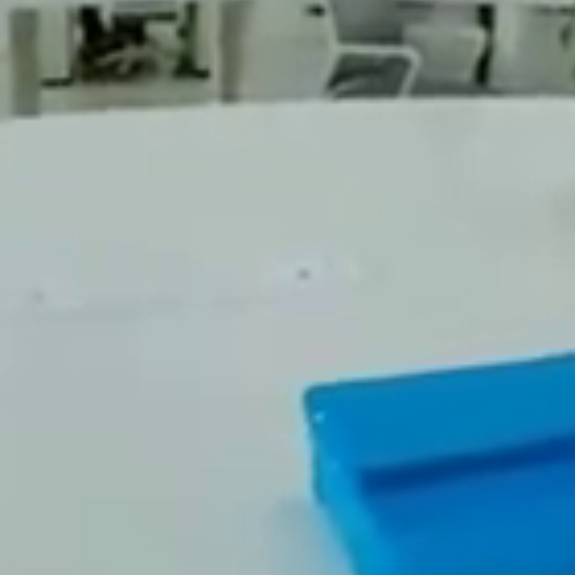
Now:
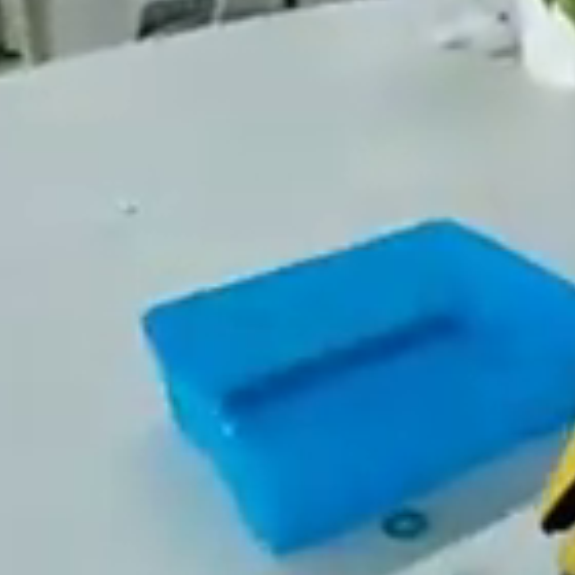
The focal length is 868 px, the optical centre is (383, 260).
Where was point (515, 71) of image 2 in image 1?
out of view
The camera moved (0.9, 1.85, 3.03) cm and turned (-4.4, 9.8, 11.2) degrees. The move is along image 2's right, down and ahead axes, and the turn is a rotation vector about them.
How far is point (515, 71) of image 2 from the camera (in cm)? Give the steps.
In image 1: out of view, so can't triangulate
Estimated depth ≈ 87.5 cm
